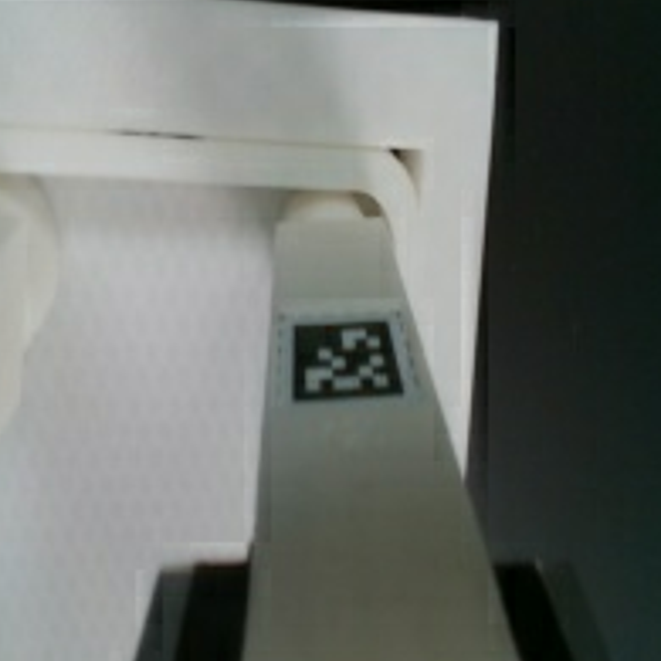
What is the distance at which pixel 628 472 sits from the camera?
0.720 feet

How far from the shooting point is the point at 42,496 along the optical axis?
0.192 meters

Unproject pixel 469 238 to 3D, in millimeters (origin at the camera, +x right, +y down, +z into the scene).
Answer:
(43, -16, 164)

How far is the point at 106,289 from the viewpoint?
181 millimetres

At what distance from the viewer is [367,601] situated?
6.4 centimetres

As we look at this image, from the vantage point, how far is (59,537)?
196 mm

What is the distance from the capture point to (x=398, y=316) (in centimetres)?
10.4

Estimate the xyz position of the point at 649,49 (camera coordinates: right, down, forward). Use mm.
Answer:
(111, -55, 187)

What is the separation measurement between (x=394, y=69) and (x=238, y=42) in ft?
0.144

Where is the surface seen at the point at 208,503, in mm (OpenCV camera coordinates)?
(-45, 36, 200)

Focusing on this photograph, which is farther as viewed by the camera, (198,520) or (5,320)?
(198,520)

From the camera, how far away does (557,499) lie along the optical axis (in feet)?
0.716

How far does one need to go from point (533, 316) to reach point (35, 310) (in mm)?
170

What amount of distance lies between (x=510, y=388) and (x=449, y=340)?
0.163 ft

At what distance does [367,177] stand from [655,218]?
0.386 feet

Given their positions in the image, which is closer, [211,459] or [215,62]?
[215,62]

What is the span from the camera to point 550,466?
0.705 feet

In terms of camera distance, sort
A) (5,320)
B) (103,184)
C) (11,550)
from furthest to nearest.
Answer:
1. (11,550)
2. (103,184)
3. (5,320)

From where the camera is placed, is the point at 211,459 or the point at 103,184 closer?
the point at 103,184

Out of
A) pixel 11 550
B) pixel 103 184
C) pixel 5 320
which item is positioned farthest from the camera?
pixel 11 550

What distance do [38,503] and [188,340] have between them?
6.4cm

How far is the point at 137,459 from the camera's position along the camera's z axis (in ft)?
0.635

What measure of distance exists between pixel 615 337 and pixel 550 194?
44mm
